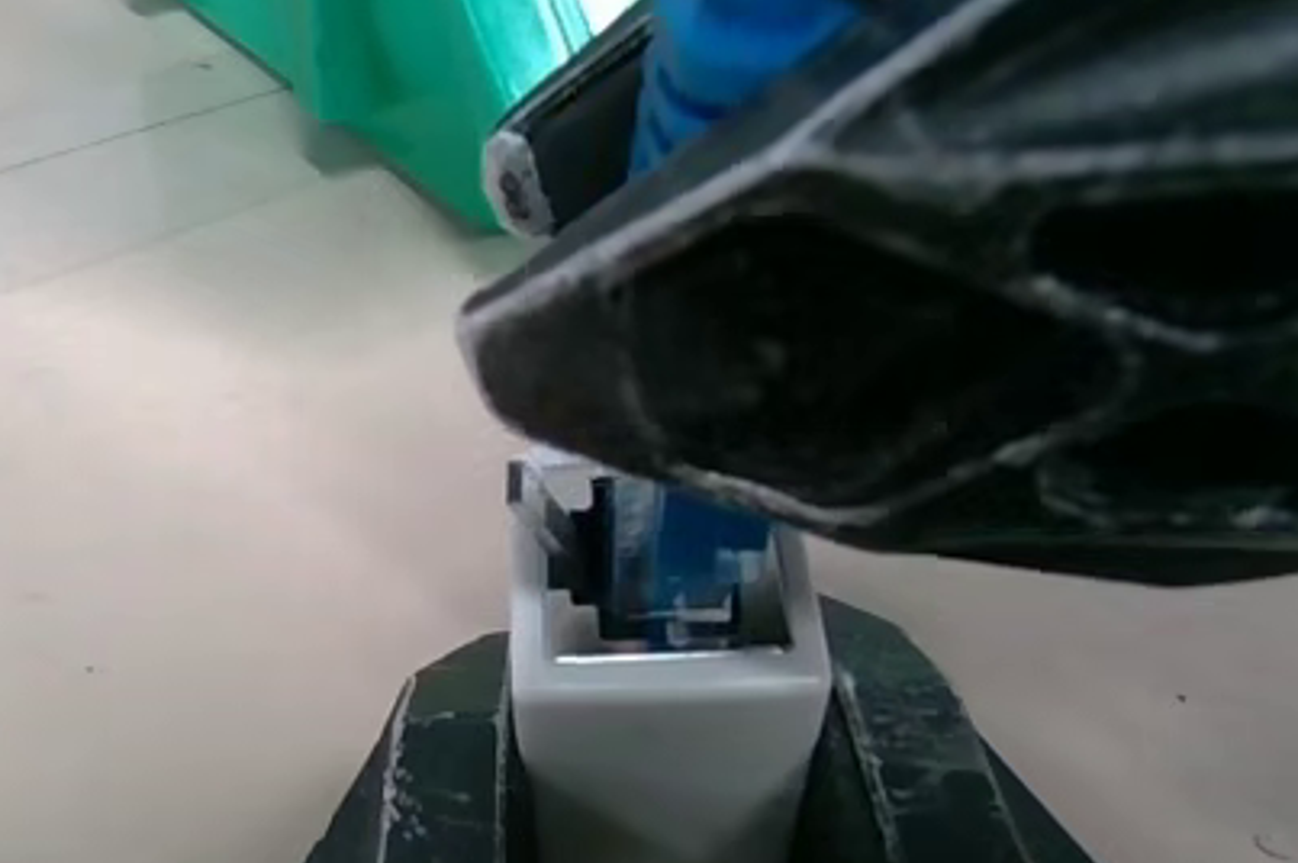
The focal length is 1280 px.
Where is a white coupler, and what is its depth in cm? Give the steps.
Location: (661, 706)
Endpoints: (514, 707), (829, 702)
Apparent span = √((829 - 514)² + (707 - 702)²) = 315 px
Real span ≈ 1.7 cm
Depth = focal length · real span / apparent span = 1280 · 1.7 / 315 = 6.9 cm
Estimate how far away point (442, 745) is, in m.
0.073
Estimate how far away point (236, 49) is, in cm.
25.1
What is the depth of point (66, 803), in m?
0.110
